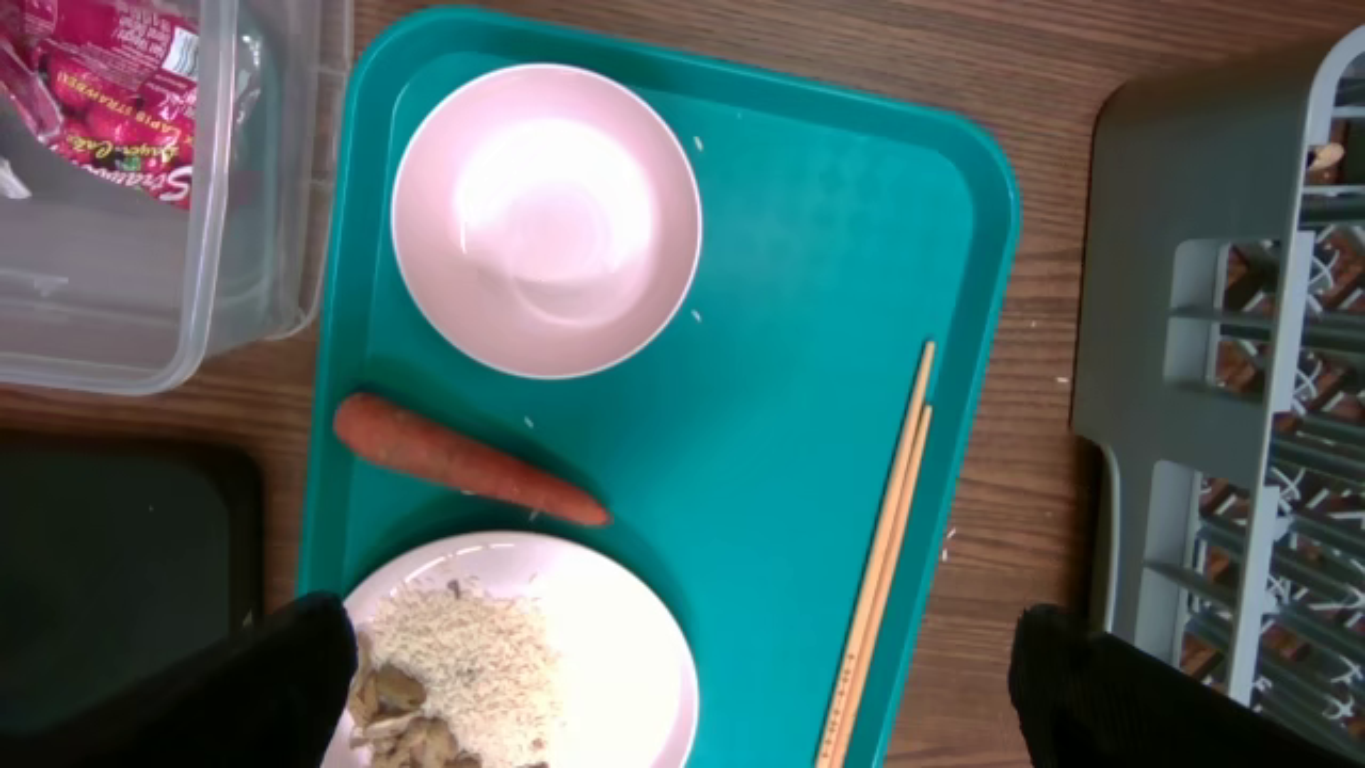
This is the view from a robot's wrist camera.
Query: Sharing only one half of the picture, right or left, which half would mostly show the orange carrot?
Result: left
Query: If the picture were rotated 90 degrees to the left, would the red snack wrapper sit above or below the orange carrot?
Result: below
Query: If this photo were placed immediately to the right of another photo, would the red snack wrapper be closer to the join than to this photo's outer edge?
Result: yes
